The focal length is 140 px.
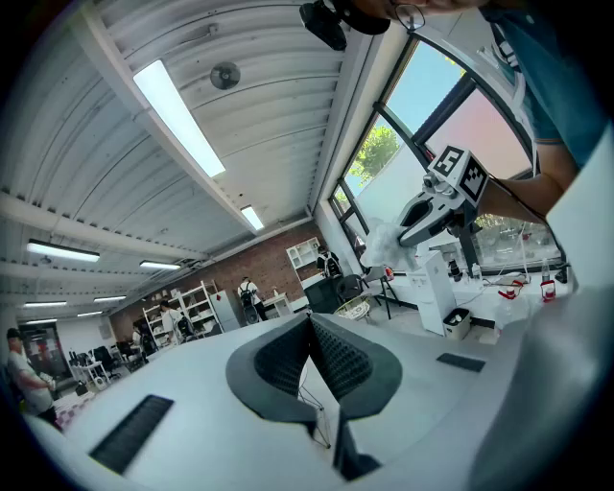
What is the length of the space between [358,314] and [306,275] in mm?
4599

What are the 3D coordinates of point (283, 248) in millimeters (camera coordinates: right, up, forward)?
(-1263, -272, 7120)

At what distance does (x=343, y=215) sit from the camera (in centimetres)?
543.0

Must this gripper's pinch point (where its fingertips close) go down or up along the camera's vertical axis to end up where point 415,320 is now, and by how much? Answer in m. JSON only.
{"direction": "down", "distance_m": 1.545}

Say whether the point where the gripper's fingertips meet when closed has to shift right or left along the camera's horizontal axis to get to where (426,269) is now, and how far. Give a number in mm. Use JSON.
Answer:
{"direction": "right", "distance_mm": 1704}

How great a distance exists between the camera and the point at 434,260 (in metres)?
1.77

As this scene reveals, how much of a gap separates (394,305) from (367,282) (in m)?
0.97

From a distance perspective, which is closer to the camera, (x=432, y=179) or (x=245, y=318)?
(x=432, y=179)

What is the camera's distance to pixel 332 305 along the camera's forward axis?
11.098ft

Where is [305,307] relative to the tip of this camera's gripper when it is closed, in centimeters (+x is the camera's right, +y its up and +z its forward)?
(-17.0, -311.5, 667.7)

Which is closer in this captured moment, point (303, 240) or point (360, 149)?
point (360, 149)

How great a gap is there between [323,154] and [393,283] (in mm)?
3886

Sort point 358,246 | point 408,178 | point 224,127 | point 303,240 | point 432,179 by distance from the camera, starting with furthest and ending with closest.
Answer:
point 303,240 → point 358,246 → point 408,178 → point 224,127 → point 432,179

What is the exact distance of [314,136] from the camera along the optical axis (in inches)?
116.91

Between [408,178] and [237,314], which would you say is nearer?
[408,178]

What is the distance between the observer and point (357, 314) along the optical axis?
2544 mm

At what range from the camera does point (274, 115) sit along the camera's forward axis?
2.06 m

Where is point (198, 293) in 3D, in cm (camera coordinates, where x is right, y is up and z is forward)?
(-576.0, -263.8, 622.6)

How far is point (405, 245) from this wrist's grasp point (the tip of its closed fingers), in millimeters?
295

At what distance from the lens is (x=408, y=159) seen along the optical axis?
2.18 metres

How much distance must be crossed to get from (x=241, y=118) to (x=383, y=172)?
307.6 centimetres

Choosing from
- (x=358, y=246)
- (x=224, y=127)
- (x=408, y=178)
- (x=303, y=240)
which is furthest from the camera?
(x=303, y=240)

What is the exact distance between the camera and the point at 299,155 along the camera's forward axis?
3.44m

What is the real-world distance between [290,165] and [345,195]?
2013mm

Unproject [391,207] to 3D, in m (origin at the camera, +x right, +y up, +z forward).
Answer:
(2.023, 0.875, 3.191)

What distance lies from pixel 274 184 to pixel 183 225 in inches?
123.56

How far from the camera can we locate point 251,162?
2.92m
